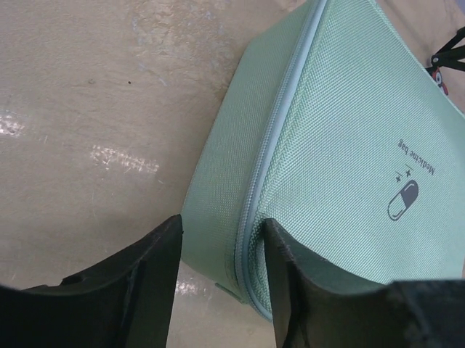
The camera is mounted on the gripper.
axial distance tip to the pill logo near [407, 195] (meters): 0.049
